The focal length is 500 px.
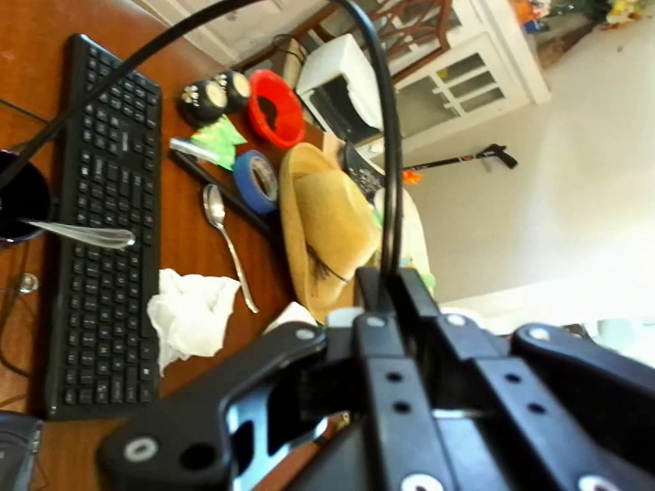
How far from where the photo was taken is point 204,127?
781 mm

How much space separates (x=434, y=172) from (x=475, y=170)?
26.5 centimetres

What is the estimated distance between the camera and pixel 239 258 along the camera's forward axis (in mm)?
785

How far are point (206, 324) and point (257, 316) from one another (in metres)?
0.13

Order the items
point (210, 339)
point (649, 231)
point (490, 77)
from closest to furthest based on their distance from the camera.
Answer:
point (210, 339), point (649, 231), point (490, 77)

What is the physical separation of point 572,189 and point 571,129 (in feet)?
1.09

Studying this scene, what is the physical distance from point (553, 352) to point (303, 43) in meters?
2.06

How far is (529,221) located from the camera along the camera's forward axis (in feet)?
7.85

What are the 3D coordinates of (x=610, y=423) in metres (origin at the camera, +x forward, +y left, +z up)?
(0.108, -0.058, -0.037)

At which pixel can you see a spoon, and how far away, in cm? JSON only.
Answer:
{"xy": [88, 234], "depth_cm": 51.3}

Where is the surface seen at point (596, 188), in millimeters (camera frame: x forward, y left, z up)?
(2241, -1150, 245)

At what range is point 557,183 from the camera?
7.848 ft

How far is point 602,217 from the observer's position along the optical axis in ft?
7.11

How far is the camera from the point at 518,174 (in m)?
2.56

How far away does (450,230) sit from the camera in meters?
2.68

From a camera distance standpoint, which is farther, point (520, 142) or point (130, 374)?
point (520, 142)

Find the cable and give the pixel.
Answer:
[390,149]

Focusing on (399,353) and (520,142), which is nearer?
(399,353)

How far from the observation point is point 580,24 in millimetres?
2577
